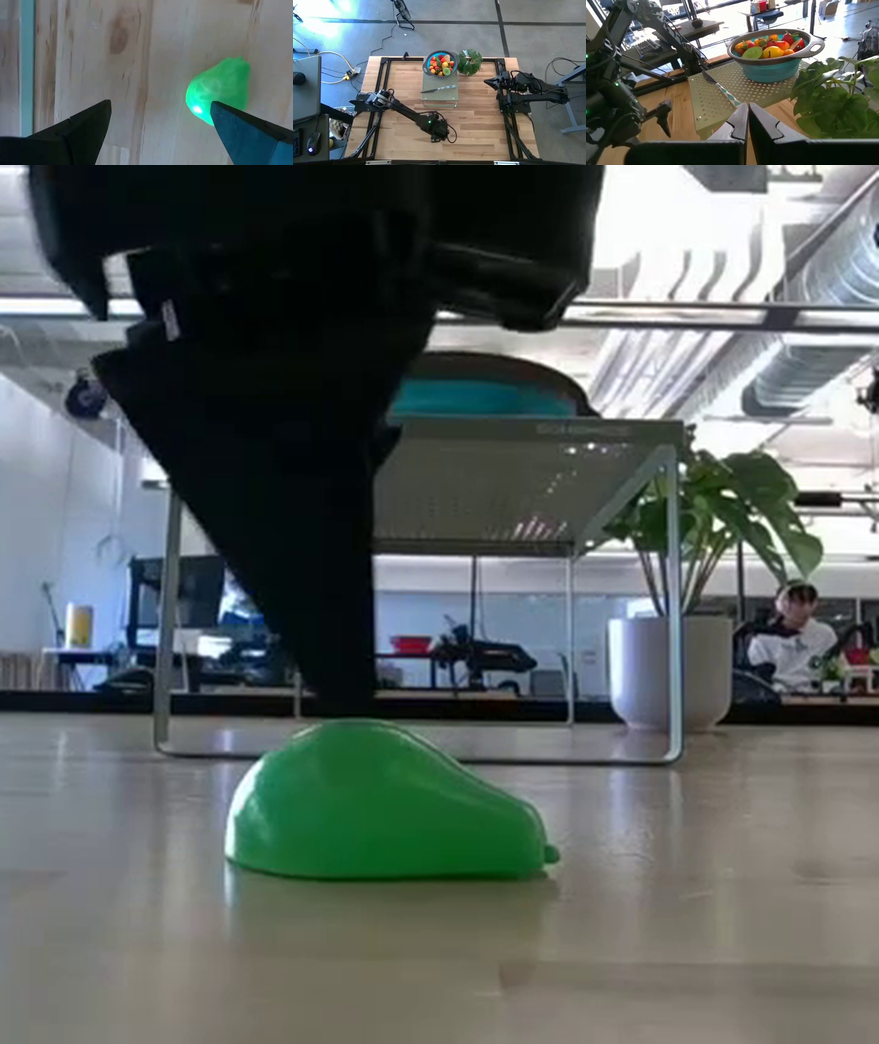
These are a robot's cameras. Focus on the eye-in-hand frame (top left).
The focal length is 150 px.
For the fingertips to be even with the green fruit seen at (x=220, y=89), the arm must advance 0.3 inches.
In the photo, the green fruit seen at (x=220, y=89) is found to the right of the gripper.
